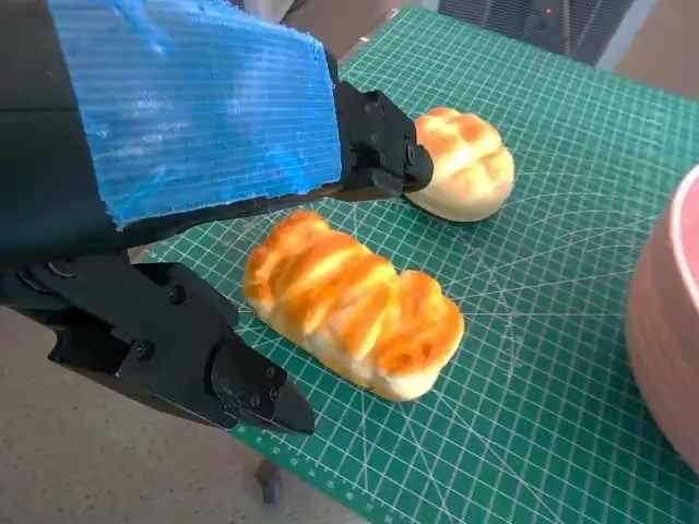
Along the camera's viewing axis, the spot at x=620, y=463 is 205 mm out.
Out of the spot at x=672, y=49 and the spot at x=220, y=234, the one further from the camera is the spot at x=672, y=49.
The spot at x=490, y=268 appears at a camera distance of 263 mm.
